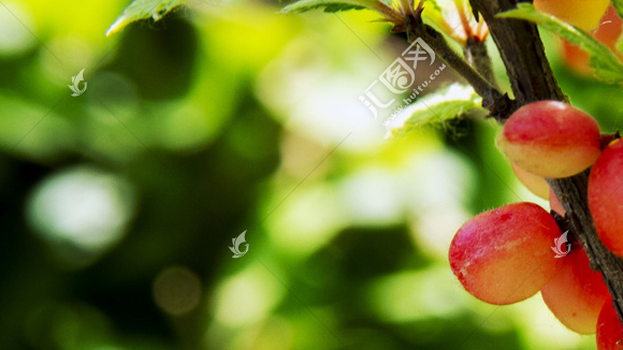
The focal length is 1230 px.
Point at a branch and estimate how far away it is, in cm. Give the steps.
Location: (461, 68)
Edges: (408, 17), (509, 114)
Size in the image = √((509 − 408)² + (114 − 17)²) = 140 px
Physical size ≈ 1.6 cm
Depth = focal length × physical size / size in the image = 1230 × 1.6 / 140 = 14.1 cm
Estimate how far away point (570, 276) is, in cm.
14.2
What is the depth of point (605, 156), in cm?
13.0
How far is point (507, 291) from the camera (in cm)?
13.8
